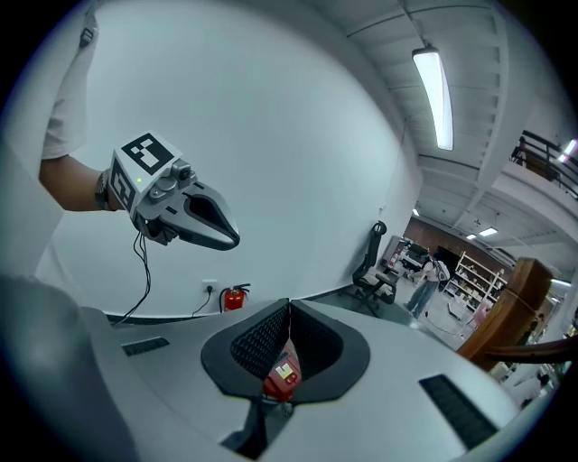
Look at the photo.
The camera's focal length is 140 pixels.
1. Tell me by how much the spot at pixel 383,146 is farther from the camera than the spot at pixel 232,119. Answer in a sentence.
The difference in camera distance, the spot at pixel 383,146 minus the spot at pixel 232,119, is 584 millimeters.
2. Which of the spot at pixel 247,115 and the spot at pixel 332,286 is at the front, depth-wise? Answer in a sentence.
Of the spot at pixel 247,115 and the spot at pixel 332,286, the lower depth value goes to the spot at pixel 247,115.
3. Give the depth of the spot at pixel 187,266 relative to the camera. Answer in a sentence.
The camera's distance to the spot at pixel 187,266 comes out to 673 millimeters.
